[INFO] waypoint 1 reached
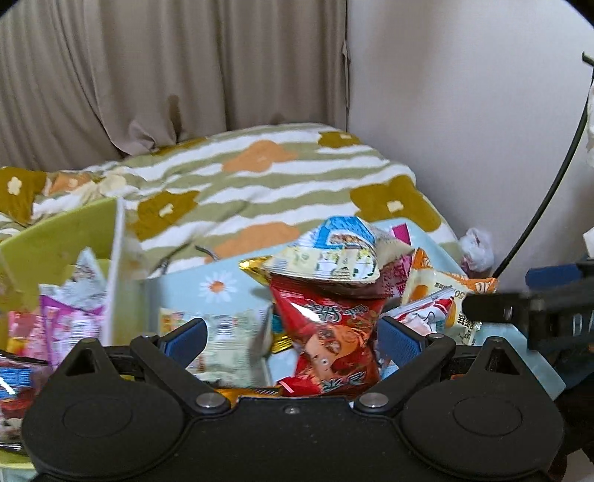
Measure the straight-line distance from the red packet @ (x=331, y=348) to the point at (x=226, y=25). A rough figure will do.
Going straight from the red packet @ (x=331, y=348) to the point at (x=226, y=25) covers 1397 mm.
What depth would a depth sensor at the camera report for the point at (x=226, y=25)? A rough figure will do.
The estimated depth of the point at (x=226, y=25) from the camera is 915 mm.
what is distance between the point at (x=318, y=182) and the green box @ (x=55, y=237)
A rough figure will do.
The distance from the point at (x=318, y=182) to the green box @ (x=55, y=237) is 735 mm.
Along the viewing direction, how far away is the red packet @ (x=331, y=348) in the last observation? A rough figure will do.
Seen from the camera, the red packet @ (x=331, y=348) in the last observation lies at a depth of 209 mm.
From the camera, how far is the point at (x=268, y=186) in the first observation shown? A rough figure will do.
The depth of the point at (x=268, y=186) in the first observation shown is 841 mm.
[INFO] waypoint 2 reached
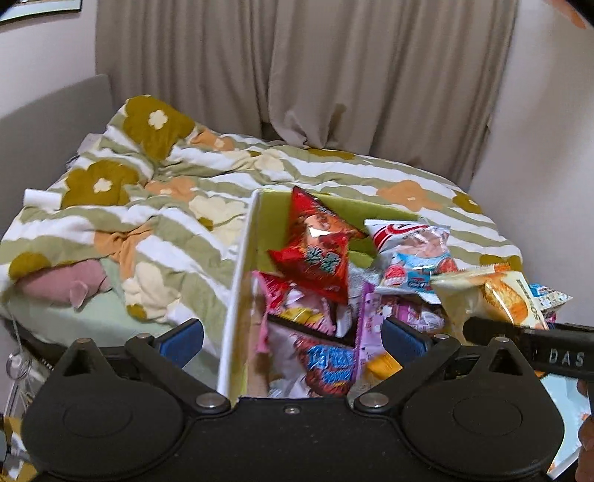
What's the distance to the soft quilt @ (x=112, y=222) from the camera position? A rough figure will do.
From the lens, the soft quilt @ (x=112, y=222) is about 597 mm away.
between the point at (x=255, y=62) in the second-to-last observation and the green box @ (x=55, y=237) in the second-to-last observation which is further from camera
Checking the point at (x=255, y=62) in the second-to-last observation against the green box @ (x=55, y=237) in the second-to-last observation, the farther from the camera turns out to be the point at (x=255, y=62) in the second-to-last observation.
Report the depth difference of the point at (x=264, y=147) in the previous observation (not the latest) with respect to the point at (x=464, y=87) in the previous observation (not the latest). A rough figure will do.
Subtracting the depth of the point at (x=464, y=87) in the previous observation (not the latest) from that of the point at (x=264, y=147) in the previous observation (not the latest) gives 350 mm.
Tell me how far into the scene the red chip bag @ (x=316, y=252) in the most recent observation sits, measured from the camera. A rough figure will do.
The camera depth at the red chip bag @ (x=316, y=252) in the most recent observation is 287 mm.
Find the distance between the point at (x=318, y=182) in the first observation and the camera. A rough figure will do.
Seen from the camera, the point at (x=318, y=182) in the first observation lies at a depth of 851 mm.
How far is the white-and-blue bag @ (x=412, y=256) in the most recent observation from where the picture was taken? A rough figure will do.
Measured from the camera, the white-and-blue bag @ (x=412, y=256) in the most recent observation is 272 mm away.
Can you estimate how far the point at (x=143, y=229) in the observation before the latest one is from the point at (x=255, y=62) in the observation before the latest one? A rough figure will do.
The real-world distance between the point at (x=255, y=62) in the observation before the latest one and the point at (x=143, y=229) in the observation before the latest one is approximately 959 mm.
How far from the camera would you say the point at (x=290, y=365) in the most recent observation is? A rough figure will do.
The estimated depth of the point at (x=290, y=365) in the most recent observation from the camera is 224 mm.
